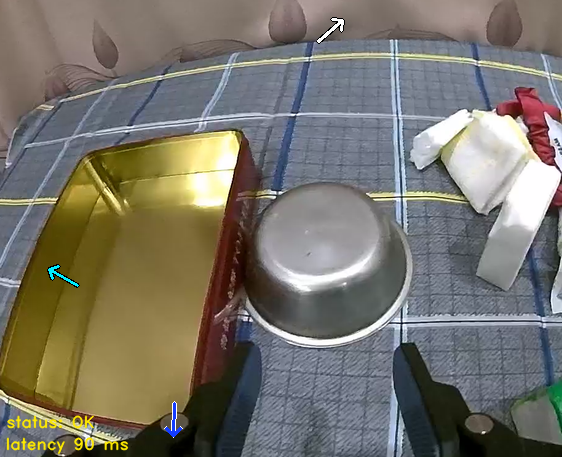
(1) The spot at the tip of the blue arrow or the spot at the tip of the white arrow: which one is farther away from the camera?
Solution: spot at the tip of the white arrow
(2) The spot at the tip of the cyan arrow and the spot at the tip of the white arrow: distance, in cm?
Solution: 42.7
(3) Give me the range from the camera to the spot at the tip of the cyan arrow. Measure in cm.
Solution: 28.3
